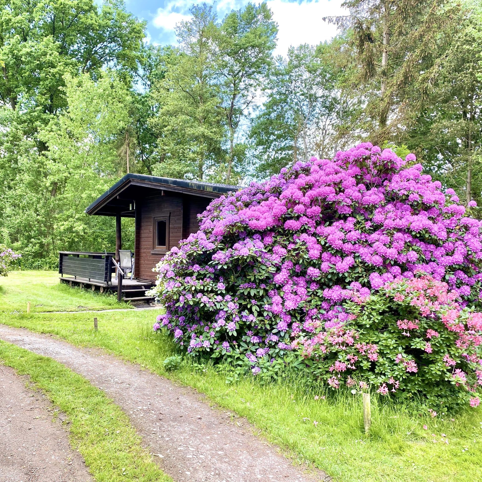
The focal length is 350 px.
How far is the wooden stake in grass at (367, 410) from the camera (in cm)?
353.7
